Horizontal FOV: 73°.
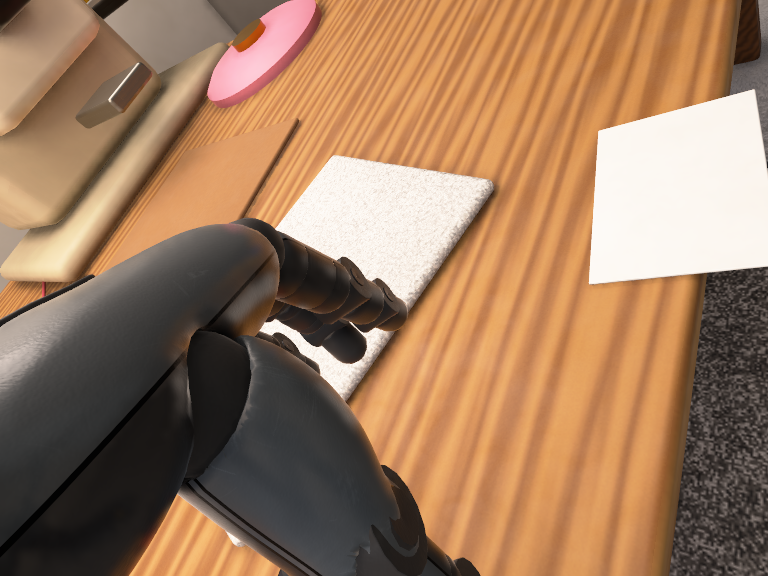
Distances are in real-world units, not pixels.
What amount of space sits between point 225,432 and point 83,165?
157.3 cm

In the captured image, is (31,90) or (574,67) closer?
(574,67)

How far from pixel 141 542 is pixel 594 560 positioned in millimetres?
369

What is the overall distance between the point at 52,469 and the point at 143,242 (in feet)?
3.834

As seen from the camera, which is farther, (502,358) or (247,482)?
(502,358)

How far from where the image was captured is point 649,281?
1.445 ft

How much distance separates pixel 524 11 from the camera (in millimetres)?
790

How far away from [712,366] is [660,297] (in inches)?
32.17

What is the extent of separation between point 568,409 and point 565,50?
19.45 inches

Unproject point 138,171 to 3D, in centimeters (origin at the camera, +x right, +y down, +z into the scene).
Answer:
(-63.6, -30.2, 134.3)

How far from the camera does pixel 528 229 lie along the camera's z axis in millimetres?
547

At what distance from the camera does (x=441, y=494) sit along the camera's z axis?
1.443 feet

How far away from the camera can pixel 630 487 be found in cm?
36.5

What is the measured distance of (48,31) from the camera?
48.94 inches

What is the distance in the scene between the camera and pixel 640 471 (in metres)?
0.367

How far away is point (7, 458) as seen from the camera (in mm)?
54

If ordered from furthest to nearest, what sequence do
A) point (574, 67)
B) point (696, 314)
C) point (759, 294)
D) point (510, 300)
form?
point (759, 294), point (574, 67), point (510, 300), point (696, 314)

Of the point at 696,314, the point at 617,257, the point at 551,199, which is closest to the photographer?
the point at 696,314

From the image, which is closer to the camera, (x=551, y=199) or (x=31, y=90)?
(x=551, y=199)

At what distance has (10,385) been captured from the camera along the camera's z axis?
0.060 m

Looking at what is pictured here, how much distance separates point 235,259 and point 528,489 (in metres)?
0.365

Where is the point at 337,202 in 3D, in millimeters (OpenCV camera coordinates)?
(-68, -124, 753)

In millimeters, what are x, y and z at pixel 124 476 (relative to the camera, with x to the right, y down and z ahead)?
(-31, 23, 62)
